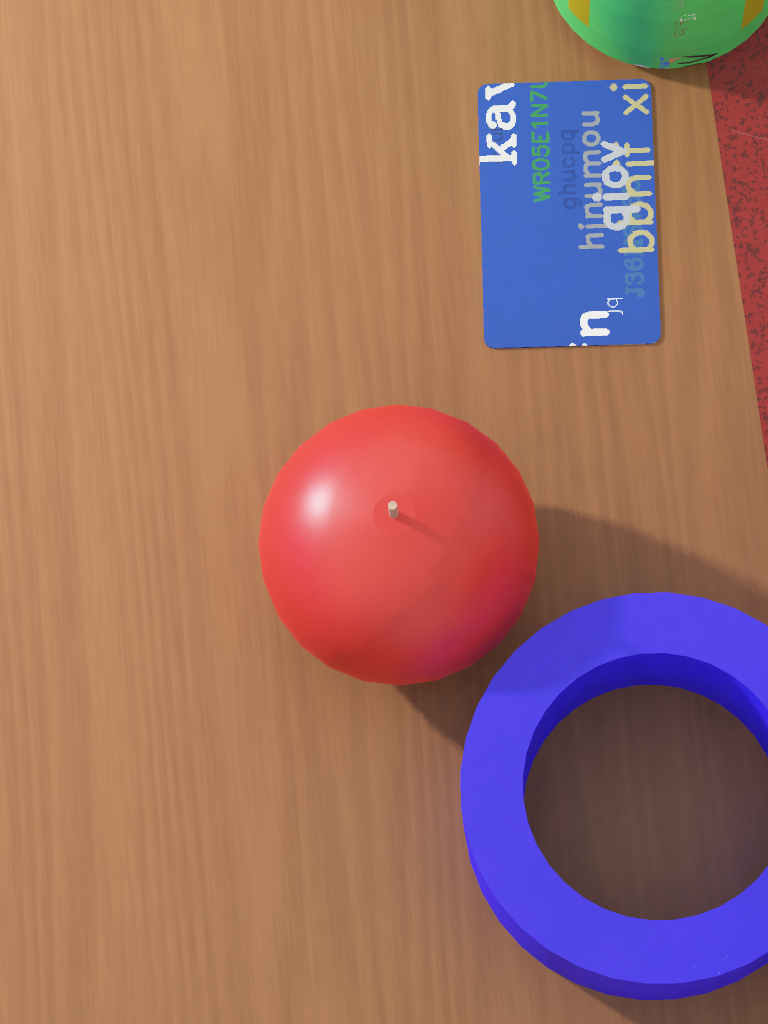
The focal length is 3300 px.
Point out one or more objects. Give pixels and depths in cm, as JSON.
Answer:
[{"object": "card", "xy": [568, 214], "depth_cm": 101.9}]

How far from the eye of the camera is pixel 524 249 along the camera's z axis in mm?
1017

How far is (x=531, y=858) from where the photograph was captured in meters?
0.925

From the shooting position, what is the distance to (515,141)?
1.026 m

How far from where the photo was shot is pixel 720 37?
1008 mm

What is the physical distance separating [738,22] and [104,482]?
238 mm

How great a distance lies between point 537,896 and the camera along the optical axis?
0.922m

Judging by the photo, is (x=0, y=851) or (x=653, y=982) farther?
(x=0, y=851)

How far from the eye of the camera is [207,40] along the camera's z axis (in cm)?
103.9

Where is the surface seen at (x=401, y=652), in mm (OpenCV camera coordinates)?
(5, 40, 932)

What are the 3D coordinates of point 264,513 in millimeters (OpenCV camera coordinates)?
(-35, 0, 953)

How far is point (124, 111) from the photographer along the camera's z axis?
103.5 centimetres

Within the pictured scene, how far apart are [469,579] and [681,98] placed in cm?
19.2

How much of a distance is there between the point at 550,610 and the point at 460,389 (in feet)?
0.243

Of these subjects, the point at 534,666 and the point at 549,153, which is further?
the point at 549,153

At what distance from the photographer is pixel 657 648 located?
3.076 ft
